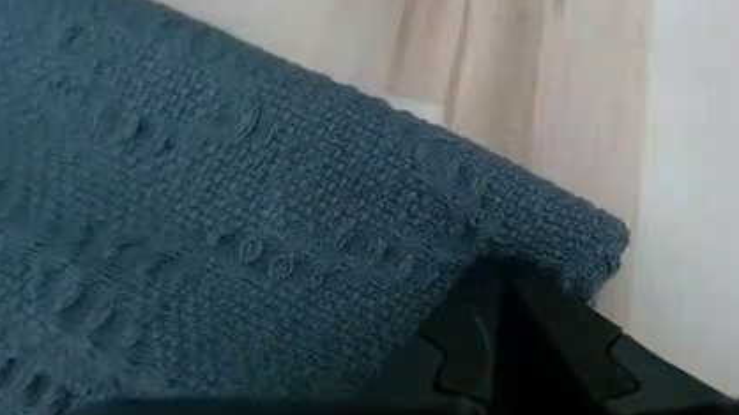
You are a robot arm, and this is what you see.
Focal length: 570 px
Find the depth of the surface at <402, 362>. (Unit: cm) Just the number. 6.7
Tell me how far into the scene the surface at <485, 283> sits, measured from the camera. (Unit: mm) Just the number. 91
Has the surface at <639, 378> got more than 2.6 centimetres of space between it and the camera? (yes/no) Yes
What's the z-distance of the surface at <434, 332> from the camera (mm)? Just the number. 74
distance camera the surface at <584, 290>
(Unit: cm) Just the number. 9.9
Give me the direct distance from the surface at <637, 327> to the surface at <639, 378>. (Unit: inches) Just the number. 1.8
